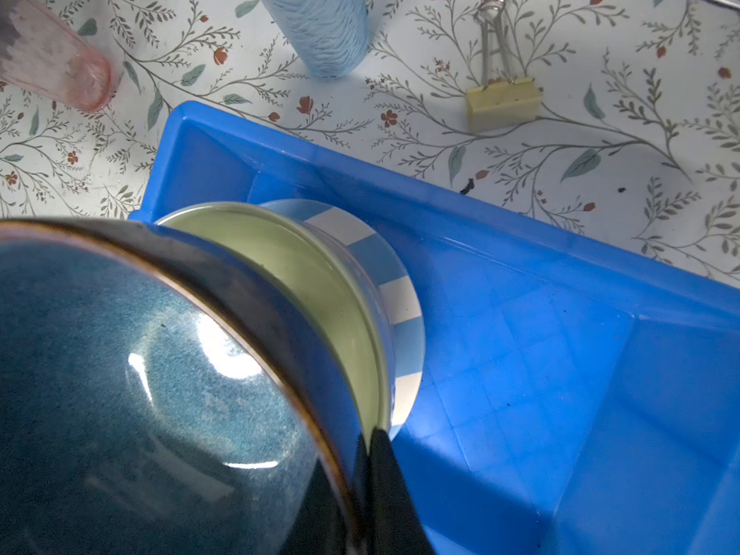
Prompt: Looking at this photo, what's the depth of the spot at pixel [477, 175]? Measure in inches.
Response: That's 10.3 inches.

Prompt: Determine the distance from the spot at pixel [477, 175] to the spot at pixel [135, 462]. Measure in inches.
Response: Approximately 10.8 inches.

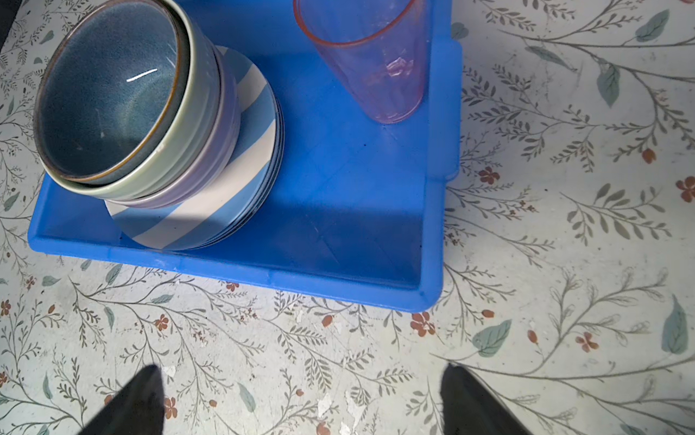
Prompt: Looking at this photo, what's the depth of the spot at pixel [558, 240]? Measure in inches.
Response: That's 11.8 inches.

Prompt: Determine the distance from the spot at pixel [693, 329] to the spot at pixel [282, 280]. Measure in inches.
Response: Approximately 10.6 inches.

